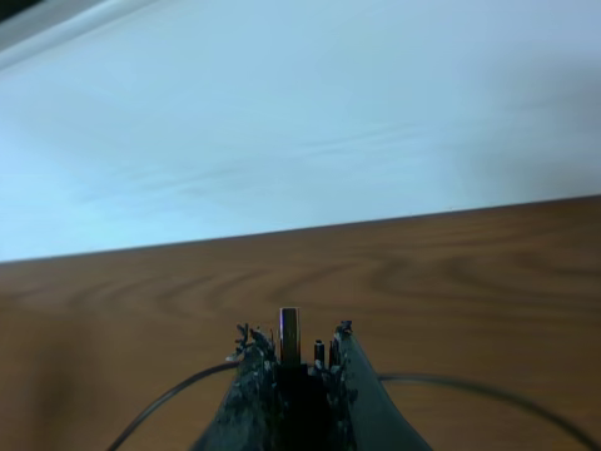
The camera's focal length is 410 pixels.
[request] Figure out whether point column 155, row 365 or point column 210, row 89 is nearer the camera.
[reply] point column 210, row 89
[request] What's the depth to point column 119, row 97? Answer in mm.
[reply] 430
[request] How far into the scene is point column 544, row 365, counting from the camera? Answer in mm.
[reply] 391
